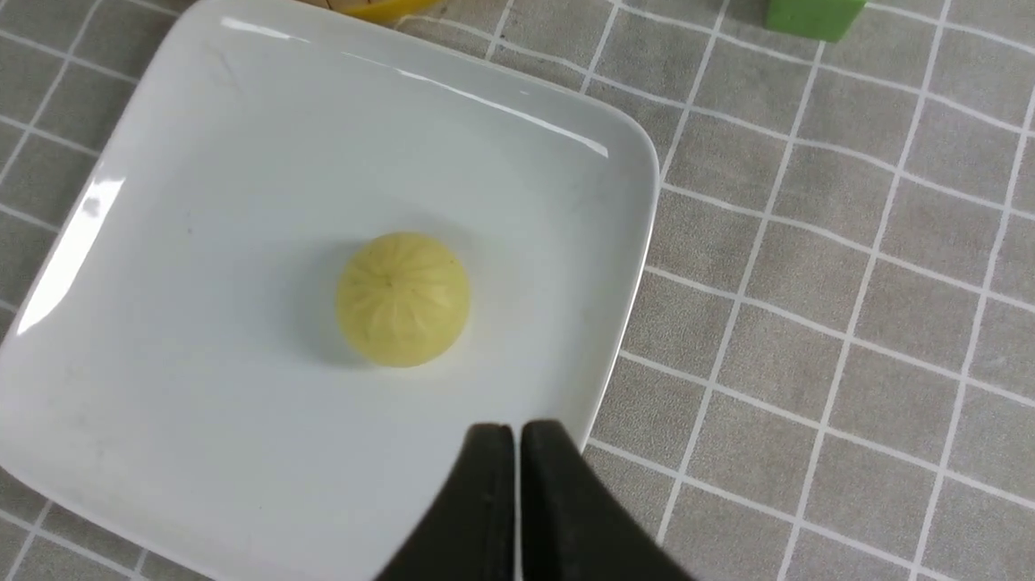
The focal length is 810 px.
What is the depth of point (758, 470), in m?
0.34
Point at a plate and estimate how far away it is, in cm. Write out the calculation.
Pixel: (190, 414)
Opposite edges: (71, 215), (596, 410)
Apparent size = sqrt((596 - 71)^2 + (410 - 215)^2) = 560 px
Actual size ≈ 24.7 cm
Distance = focal length * actual size / apparent size = 810 * 24.7 / 560 = 35.7 cm
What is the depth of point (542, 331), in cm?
34.9
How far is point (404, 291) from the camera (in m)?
0.32
